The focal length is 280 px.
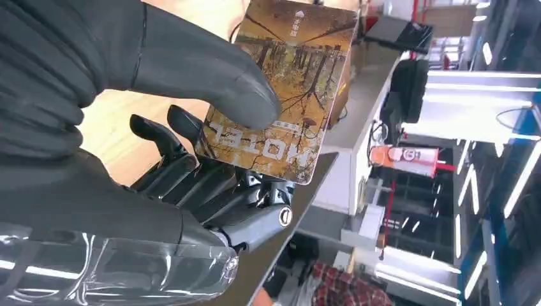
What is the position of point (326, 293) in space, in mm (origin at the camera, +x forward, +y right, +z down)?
(2122, 431, 1072)

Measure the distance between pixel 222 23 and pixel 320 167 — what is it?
0.331m

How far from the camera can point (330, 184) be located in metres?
0.712

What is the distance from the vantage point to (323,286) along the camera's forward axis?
7.055ft

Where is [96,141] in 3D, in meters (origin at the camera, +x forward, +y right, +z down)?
(0.354, -0.225, -0.018)

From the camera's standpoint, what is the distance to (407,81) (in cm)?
96.6

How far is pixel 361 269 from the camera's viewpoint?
2.912 meters

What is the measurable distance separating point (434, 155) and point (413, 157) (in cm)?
5.4

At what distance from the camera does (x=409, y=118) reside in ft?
3.288

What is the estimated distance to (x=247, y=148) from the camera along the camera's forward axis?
0.122 m

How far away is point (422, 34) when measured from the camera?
134.2 cm

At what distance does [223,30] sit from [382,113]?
567 millimetres

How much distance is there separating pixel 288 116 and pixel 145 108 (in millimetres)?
357

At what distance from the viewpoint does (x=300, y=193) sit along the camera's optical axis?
17.34 inches

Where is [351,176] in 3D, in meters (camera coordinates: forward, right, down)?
(0.677, 0.198, 0.054)

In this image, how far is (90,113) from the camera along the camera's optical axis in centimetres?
34.2
